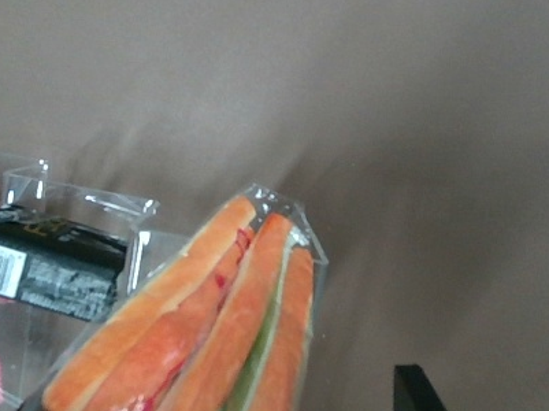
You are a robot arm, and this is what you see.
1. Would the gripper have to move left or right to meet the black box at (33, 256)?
Left, no doubt.
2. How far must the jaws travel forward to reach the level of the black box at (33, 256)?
About 6.2 centimetres along the axis.
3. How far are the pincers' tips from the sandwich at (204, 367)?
That's about 2.7 centimetres.
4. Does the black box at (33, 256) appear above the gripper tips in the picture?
Yes.
